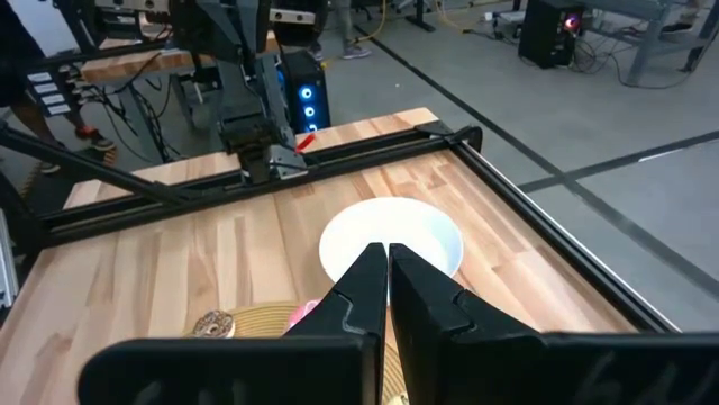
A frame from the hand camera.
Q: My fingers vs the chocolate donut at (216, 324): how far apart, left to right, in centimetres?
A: 17.7 cm left, approximately.
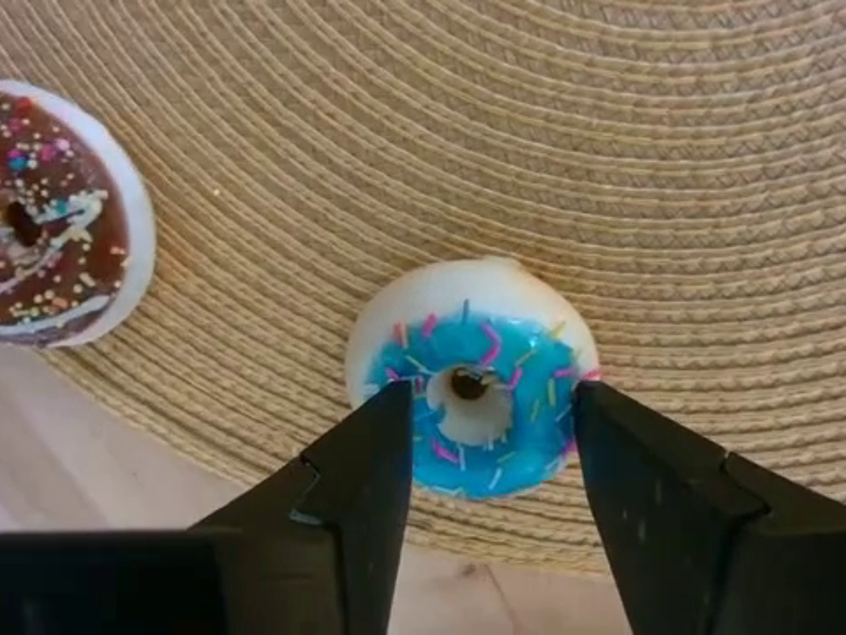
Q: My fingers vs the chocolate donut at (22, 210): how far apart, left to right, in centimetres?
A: 9.1 cm left, approximately.
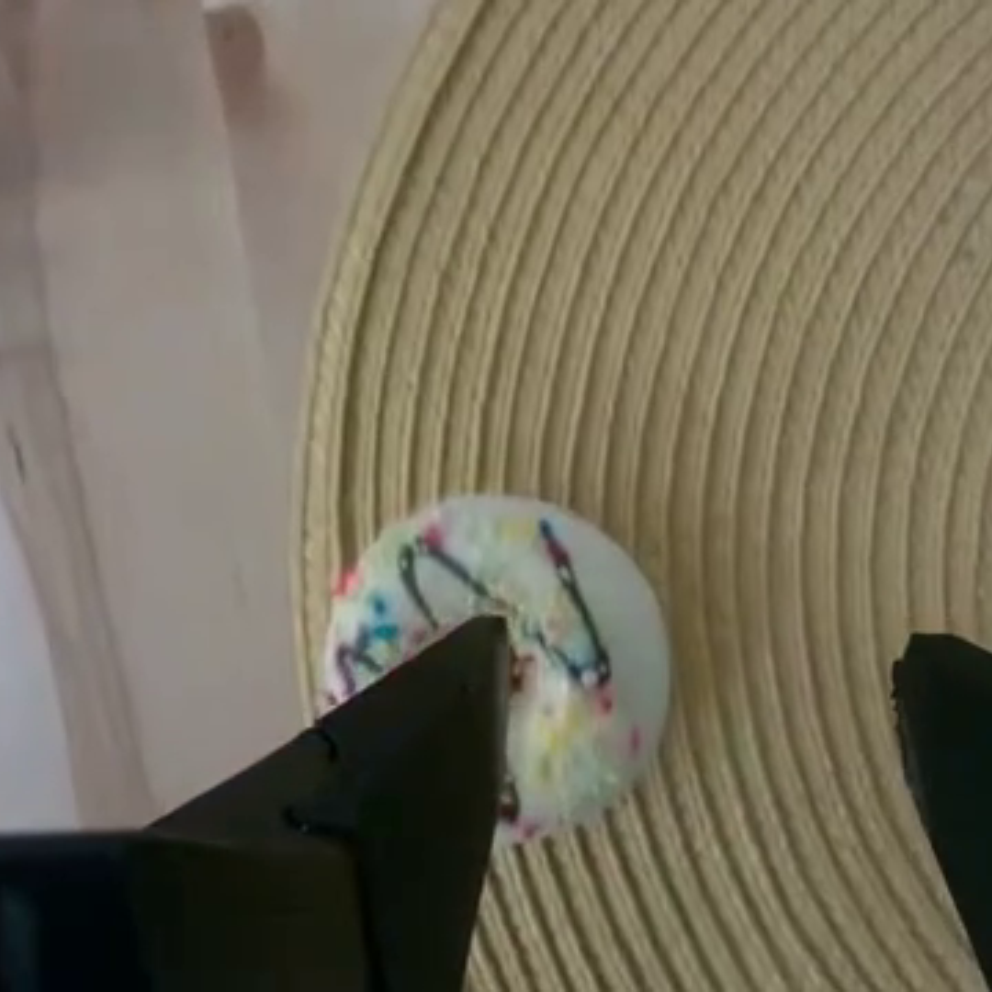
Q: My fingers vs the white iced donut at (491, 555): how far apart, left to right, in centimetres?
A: 2.9 cm left, approximately.
